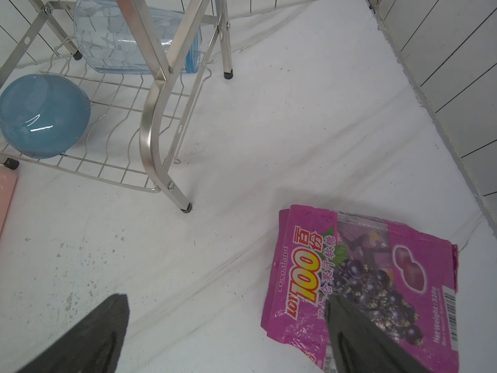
If the purple snack packet located at (364,258) slid sideways at a constant speed, which way, right or left, would get it out of the photo sooner? Answer in JSON.
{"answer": "right"}

For someone standing in front of the camera and facing it, is the purple snack packet located at (364,258) to their right or left? Answer in JSON.
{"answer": "left"}

